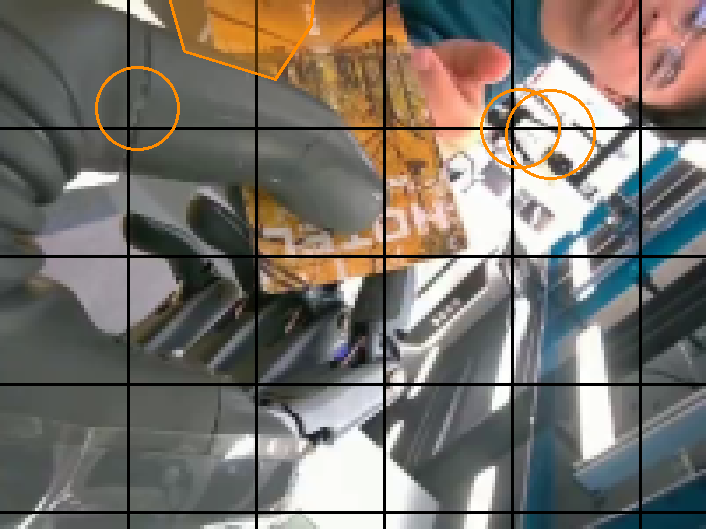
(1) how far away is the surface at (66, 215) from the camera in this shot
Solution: Roughly 2.02 metres.
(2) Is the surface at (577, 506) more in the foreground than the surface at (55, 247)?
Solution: No.
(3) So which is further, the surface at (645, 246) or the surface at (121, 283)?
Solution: The surface at (645, 246).
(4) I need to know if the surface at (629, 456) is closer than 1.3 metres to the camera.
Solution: No.
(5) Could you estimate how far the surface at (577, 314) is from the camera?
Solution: Roughly 3.99 metres.
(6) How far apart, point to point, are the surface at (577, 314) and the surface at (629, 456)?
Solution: Roughly 1.91 metres.
